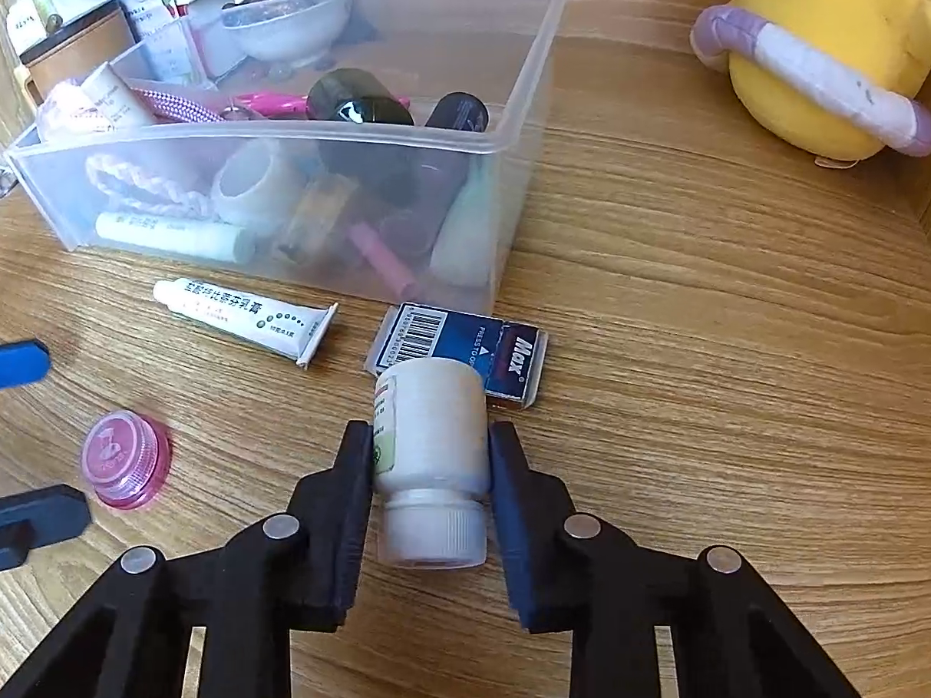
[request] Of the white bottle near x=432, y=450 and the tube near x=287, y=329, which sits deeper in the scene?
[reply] tube
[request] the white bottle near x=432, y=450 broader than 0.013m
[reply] Yes.
